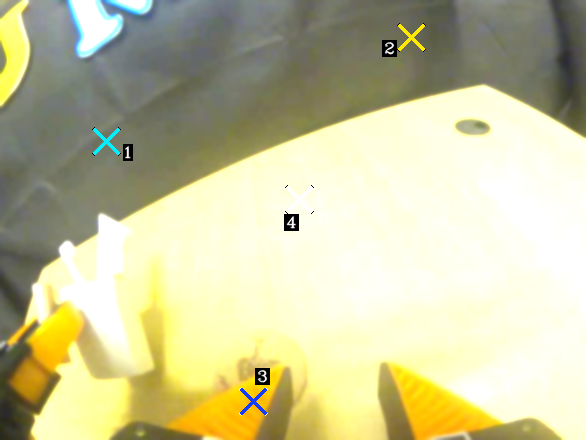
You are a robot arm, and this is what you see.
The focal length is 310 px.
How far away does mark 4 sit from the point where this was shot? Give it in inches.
12.4
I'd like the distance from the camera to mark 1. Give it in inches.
19.5
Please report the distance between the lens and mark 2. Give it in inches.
16.0
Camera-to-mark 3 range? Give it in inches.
4.0
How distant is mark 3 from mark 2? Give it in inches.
23.2
